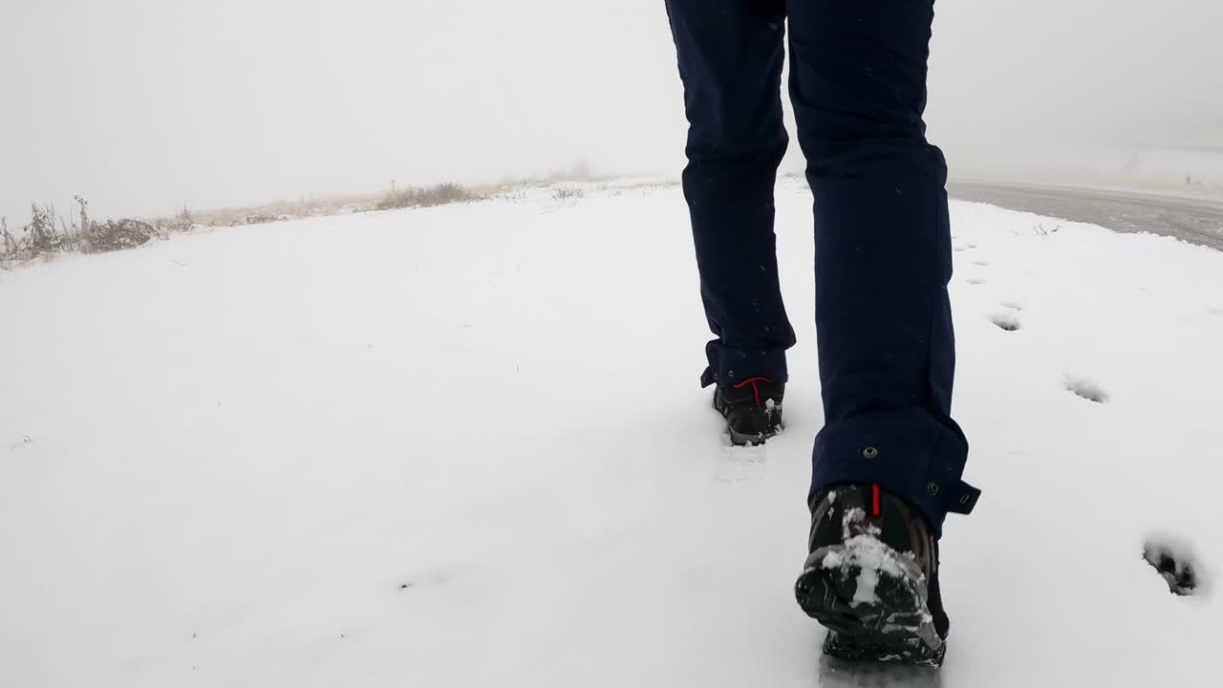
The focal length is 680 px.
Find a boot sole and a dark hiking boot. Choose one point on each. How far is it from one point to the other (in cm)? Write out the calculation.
Boot sole: at (872, 616), depth: about 44.0 cm
Dark hiking boot: at (873, 578), depth: about 43.7 cm
Difference in the image plane: about 2.6 cm
Depth difference = 44.0 - 43.7 = 0.3 cm
Total distance = sqrt(difference in the image plane^2 + depth difference^2) = sqrt(2.6^2 + 0.3^2) = 2.6 cm
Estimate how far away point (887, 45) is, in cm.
52.2
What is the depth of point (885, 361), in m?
0.506
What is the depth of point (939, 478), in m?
0.491
